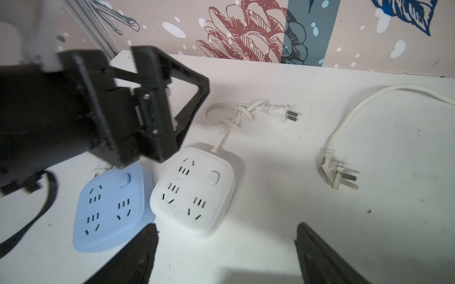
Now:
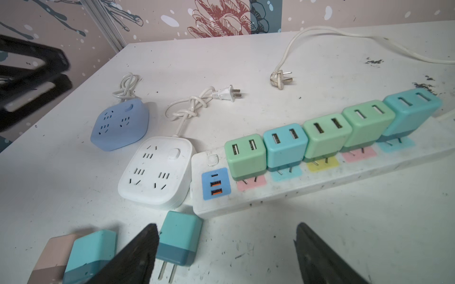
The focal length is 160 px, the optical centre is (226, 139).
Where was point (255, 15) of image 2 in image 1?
[291, 38]
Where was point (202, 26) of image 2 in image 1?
[216, 41]
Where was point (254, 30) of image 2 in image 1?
[286, 56]
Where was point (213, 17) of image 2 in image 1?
[232, 33]
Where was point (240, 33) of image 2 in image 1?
[266, 56]
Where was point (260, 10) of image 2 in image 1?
[299, 33]
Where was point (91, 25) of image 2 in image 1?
[72, 26]
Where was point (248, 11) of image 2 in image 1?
[282, 31]
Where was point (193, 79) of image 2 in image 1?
[203, 133]
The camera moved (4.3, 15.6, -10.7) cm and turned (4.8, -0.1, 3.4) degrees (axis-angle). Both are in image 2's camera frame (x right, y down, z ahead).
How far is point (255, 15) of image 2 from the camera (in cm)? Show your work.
Match in image 1: (291, 38)
Lens distortion: small, but non-square pixels can throw off triangulation
Depth by eye: about 45.7 cm
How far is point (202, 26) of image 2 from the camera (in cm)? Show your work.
Match in image 1: (216, 41)
Lens distortion: small, but non-square pixels can throw off triangulation
Depth by eye: about 52.3 cm
